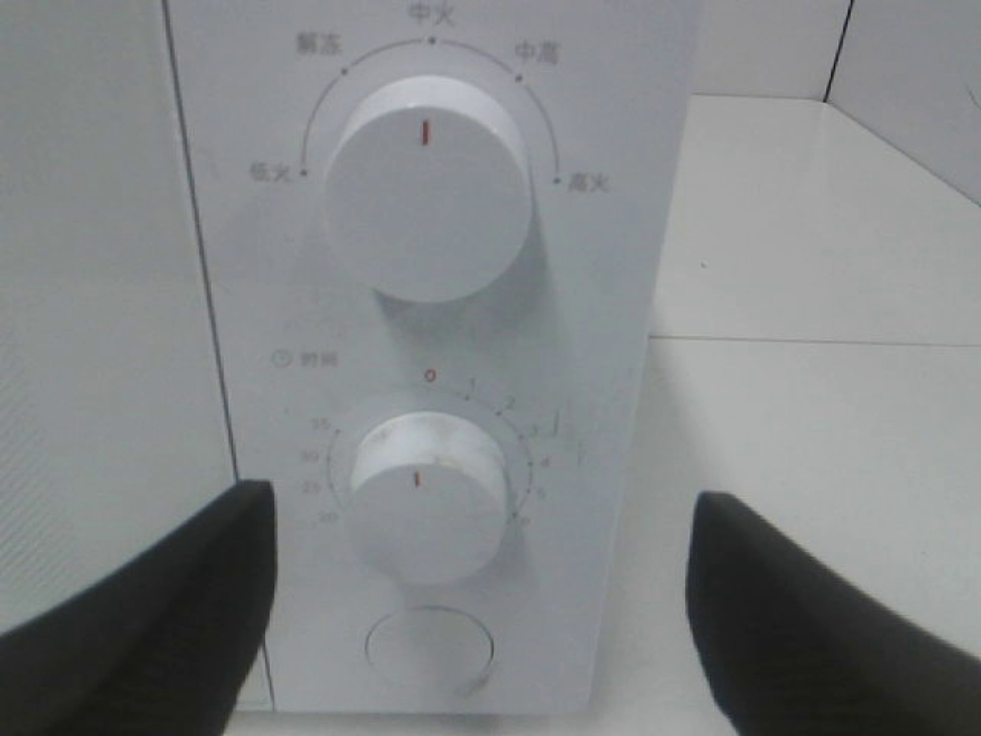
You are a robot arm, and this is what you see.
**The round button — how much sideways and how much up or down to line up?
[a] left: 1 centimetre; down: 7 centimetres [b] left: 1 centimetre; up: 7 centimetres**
[a]

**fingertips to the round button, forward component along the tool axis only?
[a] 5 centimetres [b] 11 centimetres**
[a]

